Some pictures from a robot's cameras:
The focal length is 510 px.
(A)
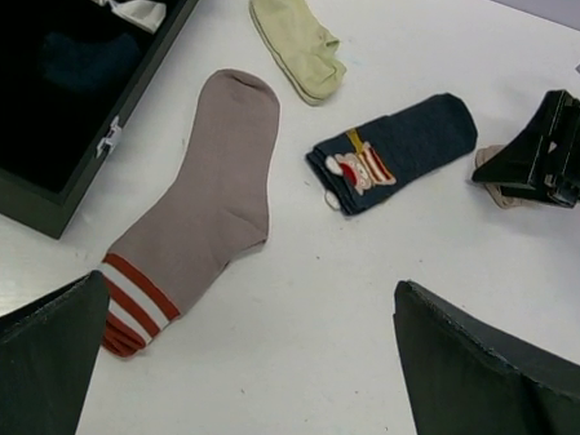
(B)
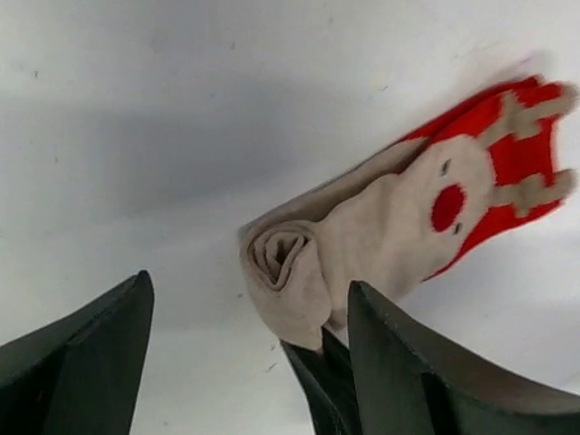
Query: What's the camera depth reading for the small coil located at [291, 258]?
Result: About 19.6 cm.
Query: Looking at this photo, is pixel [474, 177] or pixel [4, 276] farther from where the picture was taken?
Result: Pixel [474, 177].
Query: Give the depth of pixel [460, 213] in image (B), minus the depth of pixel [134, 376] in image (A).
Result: -13.3 cm.
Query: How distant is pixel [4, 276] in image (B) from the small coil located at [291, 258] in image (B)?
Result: About 10.3 cm.
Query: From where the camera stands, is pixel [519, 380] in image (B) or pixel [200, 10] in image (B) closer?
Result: Pixel [519, 380] in image (B).
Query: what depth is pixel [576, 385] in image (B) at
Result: About 45.5 cm.
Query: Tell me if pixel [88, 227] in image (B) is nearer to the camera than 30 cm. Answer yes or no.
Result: Yes.
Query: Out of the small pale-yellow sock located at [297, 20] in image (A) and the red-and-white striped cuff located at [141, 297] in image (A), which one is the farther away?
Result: The small pale-yellow sock.
